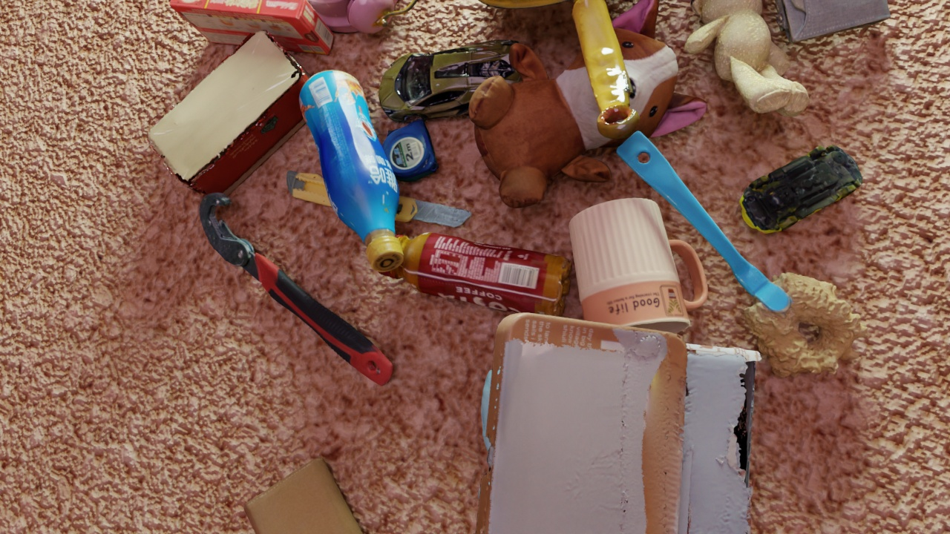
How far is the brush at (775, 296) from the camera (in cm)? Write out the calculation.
Opposite edges: (636, 131), (834, 369)
Real size parallel to the image plane ≈ 24.9 cm
Size in the image = √((834 - 636)² + (369 - 131)²) = 310 px
Focal length ≈ 680 px
Distance from the camera = focal length × real size / size in the image = 680 × 24.9 / 310 = 54.6 cm
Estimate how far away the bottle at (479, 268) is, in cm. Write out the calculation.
Opposite edges: (403, 261), (568, 292)
Real size parallel to the image plane ≈ 15.2 cm
Size in the image = √((568 - 403)² + (292 - 261)²) = 168 px
Distance from the camera = focal length × real size / size in the image = 680 × 15.2 / 168 = 61.5 cm
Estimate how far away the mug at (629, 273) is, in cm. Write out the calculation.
Opposite edges: (574, 266), (702, 266)
Real size parallel to the image plane ≈ 10.8 cm
Size in the image = 702 - 574 = 128 px
Distance from the camera = focal length × real size / size in the image = 680 × 10.8 / 128 = 57.4 cm
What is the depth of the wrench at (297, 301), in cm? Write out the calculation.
Opposite edges: (201, 202), (383, 385)
Real size parallel to the image plane ≈ 25.3 cm
Size in the image = √((383 - 201)² + (385 - 202)²) = 258 px
Distance from the camera = focal length × real size / size in the image = 680 × 25.3 / 258 = 66.7 cm
